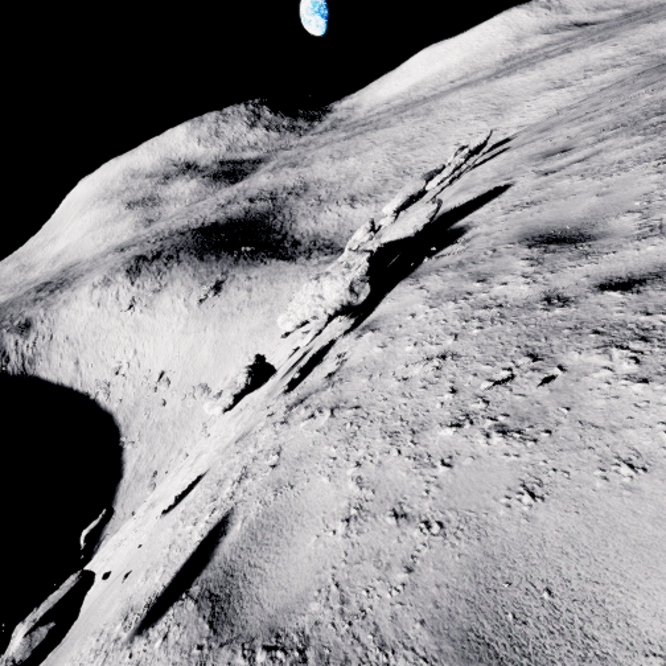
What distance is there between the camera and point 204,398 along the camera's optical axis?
4240 centimetres

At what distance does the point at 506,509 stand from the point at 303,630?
3.20 feet

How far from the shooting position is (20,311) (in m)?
73.4

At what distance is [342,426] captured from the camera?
9.72 ft

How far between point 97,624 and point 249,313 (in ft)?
156

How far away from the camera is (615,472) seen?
1.70m

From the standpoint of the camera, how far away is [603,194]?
4.46 metres

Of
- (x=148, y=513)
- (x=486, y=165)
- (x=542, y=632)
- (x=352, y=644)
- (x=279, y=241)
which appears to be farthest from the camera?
(x=279, y=241)

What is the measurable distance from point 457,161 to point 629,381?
900 cm

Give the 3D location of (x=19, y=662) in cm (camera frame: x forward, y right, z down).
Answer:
(209, -164, 172)

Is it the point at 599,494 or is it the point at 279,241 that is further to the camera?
the point at 279,241

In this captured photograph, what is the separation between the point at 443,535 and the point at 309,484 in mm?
972

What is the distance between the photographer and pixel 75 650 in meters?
3.15

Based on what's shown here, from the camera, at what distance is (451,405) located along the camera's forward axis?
2581mm

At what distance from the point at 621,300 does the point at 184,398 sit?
47836 mm

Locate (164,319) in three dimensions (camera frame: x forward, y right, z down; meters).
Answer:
(58.53, -23.92, -1.92)

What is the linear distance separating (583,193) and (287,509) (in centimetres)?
458

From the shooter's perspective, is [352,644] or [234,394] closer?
[352,644]

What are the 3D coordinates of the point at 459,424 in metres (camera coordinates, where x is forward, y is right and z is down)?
(2.38, 0.69, 0.51)

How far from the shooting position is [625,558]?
141 centimetres

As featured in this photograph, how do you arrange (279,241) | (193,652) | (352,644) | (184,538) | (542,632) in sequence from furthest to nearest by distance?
(279,241) → (184,538) → (193,652) → (352,644) → (542,632)

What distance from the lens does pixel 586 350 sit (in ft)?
7.98

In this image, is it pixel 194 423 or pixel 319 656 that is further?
pixel 194 423
